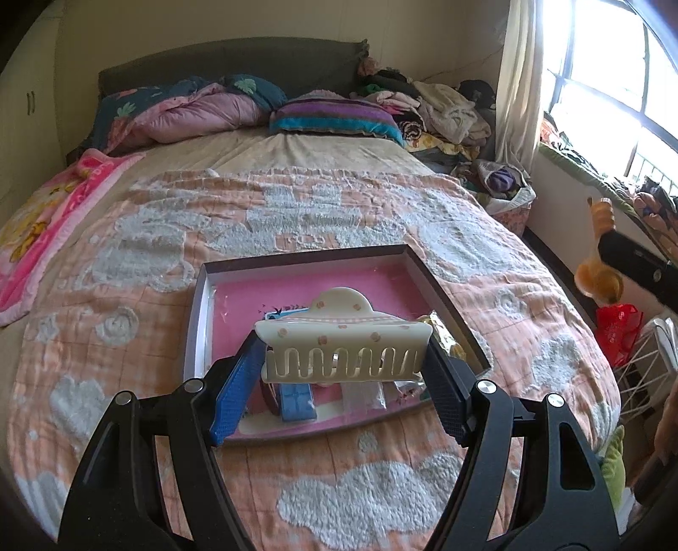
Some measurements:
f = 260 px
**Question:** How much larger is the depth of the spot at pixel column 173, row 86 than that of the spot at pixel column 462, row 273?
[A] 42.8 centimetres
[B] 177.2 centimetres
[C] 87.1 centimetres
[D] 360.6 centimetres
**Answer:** [A]

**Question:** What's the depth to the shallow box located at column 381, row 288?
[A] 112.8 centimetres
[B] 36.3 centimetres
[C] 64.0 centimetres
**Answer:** [B]

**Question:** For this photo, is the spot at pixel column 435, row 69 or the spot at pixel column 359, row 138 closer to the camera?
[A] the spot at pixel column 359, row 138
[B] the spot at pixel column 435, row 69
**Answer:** [A]

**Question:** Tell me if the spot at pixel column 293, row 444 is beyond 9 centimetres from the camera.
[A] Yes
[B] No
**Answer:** [A]

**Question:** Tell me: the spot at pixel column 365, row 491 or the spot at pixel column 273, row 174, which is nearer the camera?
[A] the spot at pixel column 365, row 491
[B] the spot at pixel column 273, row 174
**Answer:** [A]

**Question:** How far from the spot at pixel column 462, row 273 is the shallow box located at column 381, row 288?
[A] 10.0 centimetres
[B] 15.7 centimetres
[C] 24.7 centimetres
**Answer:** [B]

